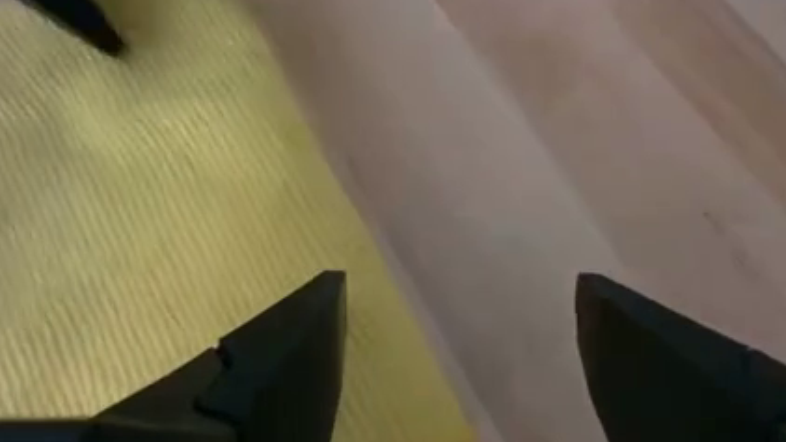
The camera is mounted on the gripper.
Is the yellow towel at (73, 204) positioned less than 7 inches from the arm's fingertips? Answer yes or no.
Yes
